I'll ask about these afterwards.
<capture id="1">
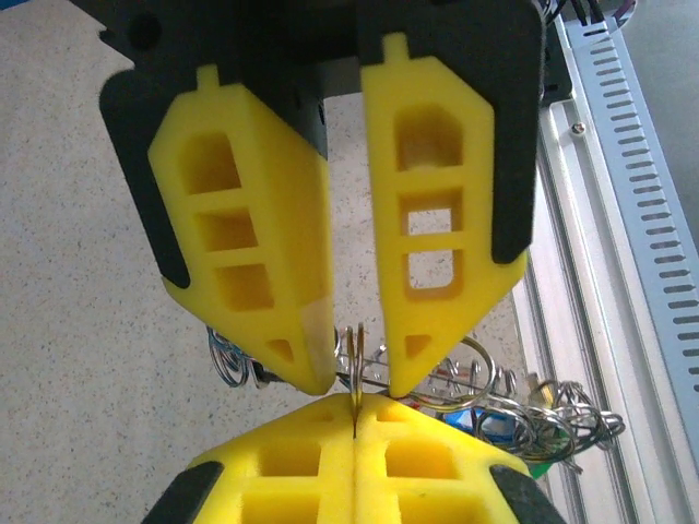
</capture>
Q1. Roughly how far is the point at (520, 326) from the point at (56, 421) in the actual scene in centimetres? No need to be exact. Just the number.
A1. 42

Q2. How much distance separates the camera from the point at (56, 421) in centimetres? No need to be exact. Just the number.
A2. 40

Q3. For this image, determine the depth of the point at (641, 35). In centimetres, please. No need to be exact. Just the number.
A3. 35

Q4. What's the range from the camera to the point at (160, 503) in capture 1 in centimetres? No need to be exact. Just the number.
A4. 5

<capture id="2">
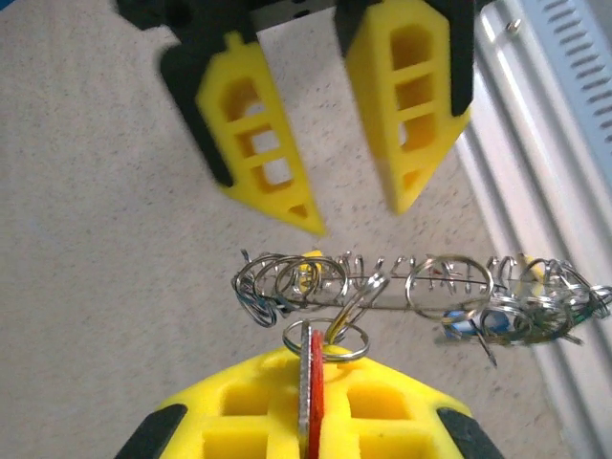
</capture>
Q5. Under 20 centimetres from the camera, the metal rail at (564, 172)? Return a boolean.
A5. false

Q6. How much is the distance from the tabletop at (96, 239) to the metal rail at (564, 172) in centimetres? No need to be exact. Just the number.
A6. 49

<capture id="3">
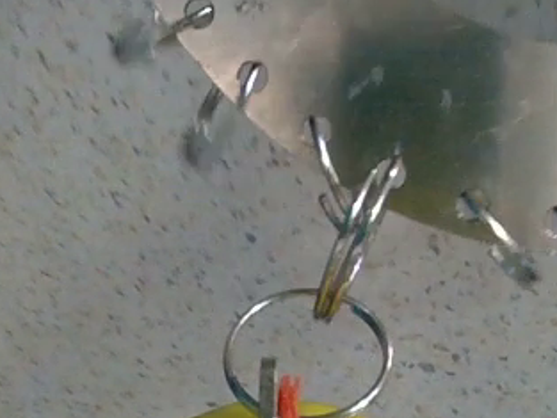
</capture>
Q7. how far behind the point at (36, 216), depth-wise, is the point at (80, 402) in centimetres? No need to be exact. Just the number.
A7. 5

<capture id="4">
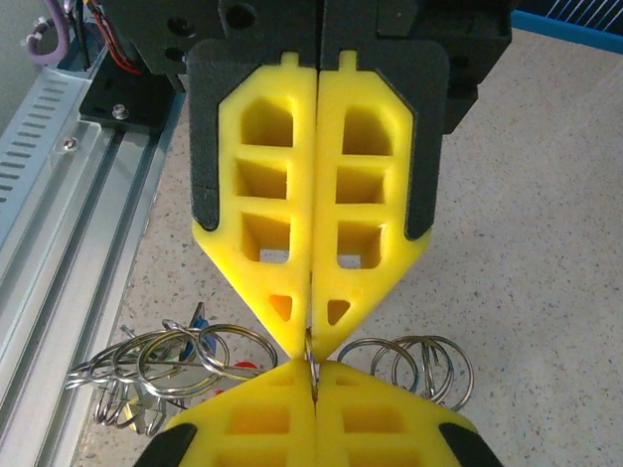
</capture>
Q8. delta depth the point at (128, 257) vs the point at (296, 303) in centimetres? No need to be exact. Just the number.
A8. 20

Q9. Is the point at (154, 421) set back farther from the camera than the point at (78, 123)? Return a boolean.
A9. false

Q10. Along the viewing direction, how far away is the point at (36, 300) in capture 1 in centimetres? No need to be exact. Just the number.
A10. 44

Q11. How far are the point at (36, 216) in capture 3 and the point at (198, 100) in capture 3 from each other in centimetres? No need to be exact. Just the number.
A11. 8

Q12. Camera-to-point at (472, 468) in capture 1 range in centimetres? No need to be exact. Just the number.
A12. 6

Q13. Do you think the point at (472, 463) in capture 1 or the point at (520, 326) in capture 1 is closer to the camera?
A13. point at (472, 463) in capture 1

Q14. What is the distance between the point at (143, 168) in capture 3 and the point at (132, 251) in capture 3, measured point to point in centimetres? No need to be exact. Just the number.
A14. 3

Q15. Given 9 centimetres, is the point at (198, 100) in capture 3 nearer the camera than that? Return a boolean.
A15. false

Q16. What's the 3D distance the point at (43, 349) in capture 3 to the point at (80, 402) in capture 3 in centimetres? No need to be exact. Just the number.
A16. 3

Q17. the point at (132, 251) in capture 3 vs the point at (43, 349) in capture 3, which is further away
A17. point at (43, 349) in capture 3

